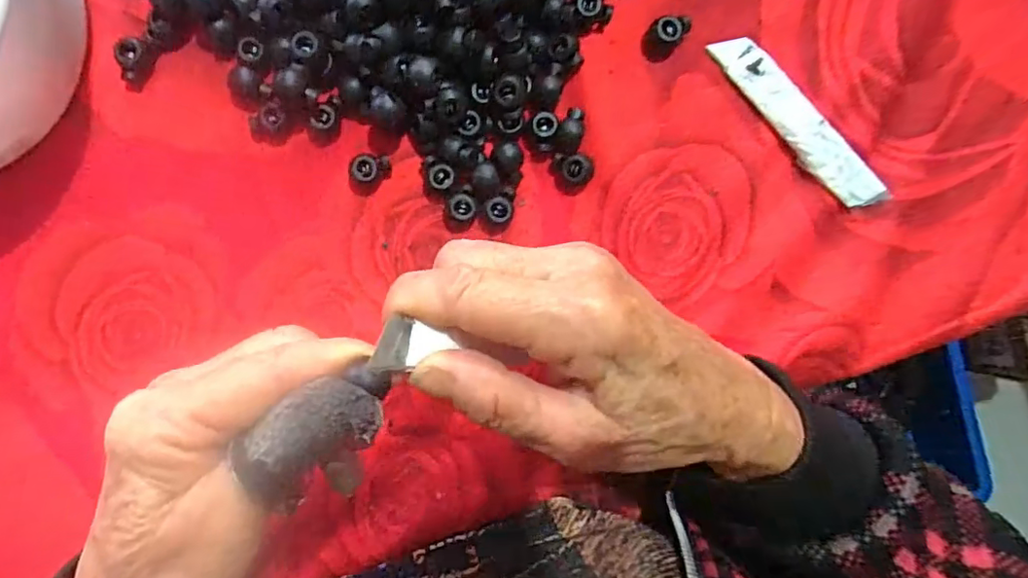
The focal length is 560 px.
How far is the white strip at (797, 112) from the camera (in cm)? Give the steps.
Endpoints: (725, 40), (871, 205)
Actual span: about 10.2 cm
Span in pixels = sqrt((871 - 725)^2 + (205 - 40)^2) = 220 px
Distance from the camera = focal length * actual span / span in pixels = 560 * 10.2 / 220 = 26.0 cm
